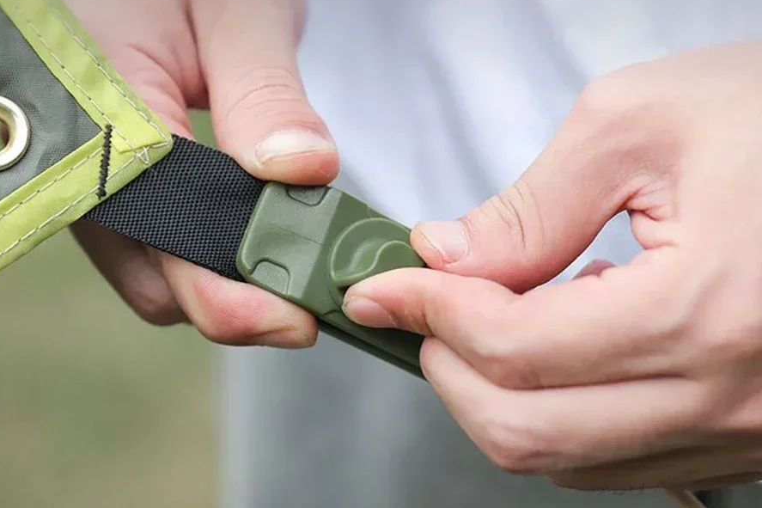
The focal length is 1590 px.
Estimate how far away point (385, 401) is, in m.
0.43
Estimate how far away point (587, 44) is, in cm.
38.6
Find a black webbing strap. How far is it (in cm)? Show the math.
Position in the image: (185, 207)
Endpoints: (93, 209), (252, 207)
Apparent size = sqrt((252 - 93)**2 + (209 - 207)**2) = 159 px
Actual size ~ 3.5 cm
Distance = focal length * actual size / apparent size = 1590 * 3.5 / 159 = 35.0 cm
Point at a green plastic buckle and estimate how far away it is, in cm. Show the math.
Position in the image: (327, 260)
Endpoints: (260, 197), (421, 369)
Apparent size = sqrt((421 - 260)**2 + (369 - 197)**2) = 236 px
Actual size ~ 5.1 cm
Distance = focal length * actual size / apparent size = 1590 * 5.1 / 236 = 34.4 cm
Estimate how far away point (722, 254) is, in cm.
31.0
